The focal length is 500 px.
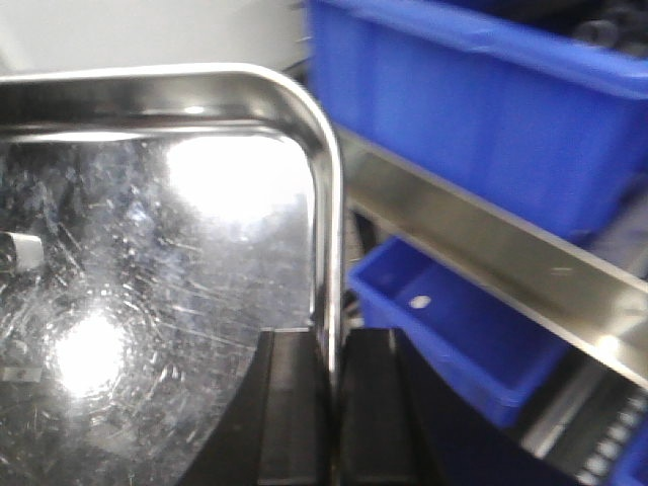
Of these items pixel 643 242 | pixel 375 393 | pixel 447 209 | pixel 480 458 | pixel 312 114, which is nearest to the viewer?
pixel 480 458

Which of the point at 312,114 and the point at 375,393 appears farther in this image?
the point at 312,114

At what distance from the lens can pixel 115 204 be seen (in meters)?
0.182

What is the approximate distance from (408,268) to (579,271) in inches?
23.31

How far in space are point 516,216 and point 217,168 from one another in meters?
0.348

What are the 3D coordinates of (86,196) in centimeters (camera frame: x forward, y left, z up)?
(18.6, 8.7, 1.1)

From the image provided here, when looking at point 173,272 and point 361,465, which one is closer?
point 361,465

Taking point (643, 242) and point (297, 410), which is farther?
point (643, 242)

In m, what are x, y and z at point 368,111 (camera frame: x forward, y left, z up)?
(0.472, -0.042, 0.108)

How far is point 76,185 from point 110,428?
88 mm

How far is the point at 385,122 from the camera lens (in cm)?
46.2

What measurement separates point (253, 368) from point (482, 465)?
0.050 m

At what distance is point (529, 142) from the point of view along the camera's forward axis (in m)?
0.398

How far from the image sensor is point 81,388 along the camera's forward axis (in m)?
0.171

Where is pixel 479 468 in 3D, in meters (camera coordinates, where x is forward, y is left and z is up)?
(0.071, -0.022, -0.034)

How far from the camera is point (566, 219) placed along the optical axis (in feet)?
1.333

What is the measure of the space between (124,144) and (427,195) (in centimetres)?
37.2

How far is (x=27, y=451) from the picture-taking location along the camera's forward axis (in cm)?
16.9

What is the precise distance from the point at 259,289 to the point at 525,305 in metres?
0.392

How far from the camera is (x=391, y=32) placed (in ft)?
1.473

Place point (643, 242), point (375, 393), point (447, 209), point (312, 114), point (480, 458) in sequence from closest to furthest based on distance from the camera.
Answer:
1. point (480, 458)
2. point (375, 393)
3. point (312, 114)
4. point (643, 242)
5. point (447, 209)

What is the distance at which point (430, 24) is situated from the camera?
395mm

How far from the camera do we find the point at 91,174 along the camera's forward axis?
0.189 m
